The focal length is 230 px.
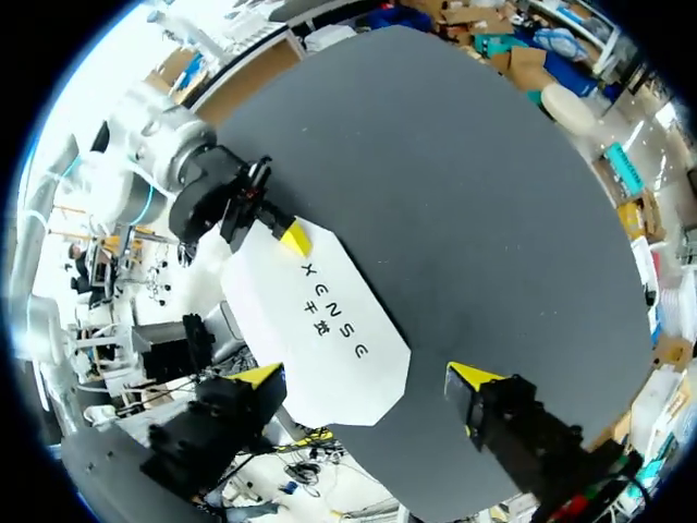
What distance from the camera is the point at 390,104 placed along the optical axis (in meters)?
0.341

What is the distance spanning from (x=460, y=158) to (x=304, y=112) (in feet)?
1.094

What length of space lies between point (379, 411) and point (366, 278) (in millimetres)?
185

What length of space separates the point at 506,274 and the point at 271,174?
445mm

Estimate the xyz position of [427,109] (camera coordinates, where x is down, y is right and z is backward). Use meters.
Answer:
(-0.309, 0.118, -0.324)

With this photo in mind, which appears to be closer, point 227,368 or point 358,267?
point 358,267

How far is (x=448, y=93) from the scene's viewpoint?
12.38 inches

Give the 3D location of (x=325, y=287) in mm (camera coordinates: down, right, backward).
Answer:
(11, -45, -268)

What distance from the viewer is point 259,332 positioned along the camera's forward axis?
0.212 meters

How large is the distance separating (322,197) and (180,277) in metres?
1.948

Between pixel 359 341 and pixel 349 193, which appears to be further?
pixel 349 193

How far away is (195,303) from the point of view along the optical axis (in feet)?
4.809

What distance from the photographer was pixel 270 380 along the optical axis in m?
0.085

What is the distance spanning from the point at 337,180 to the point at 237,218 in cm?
18.4

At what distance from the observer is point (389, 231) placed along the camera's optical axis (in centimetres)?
32.9

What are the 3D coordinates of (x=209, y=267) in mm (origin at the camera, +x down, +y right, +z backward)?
(-79, -1141, -1424)

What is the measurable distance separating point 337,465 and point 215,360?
1027mm

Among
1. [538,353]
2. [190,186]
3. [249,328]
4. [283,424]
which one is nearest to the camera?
[190,186]

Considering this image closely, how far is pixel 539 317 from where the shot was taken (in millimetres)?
268

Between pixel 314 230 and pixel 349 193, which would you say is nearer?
pixel 314 230

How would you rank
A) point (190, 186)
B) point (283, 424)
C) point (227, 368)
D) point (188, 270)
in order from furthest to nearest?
1. point (188, 270)
2. point (227, 368)
3. point (283, 424)
4. point (190, 186)

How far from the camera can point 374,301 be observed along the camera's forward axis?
308 millimetres

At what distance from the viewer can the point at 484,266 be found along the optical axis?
0.294 m
